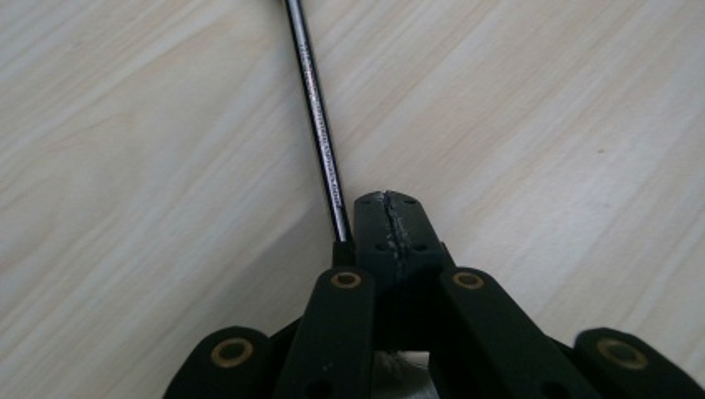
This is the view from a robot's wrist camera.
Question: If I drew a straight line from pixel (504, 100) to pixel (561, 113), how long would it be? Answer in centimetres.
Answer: About 2.1 centimetres.

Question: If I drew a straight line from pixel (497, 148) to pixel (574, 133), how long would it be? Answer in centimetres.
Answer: About 2.9 centimetres.

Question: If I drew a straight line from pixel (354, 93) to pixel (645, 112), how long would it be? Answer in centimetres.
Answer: About 10.7 centimetres.

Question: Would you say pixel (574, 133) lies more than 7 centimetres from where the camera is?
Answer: yep

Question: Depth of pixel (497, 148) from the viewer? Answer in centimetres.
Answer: The camera is 12.8 centimetres from pixel (497, 148).

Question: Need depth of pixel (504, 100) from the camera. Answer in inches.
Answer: Estimated at 5.1 inches.

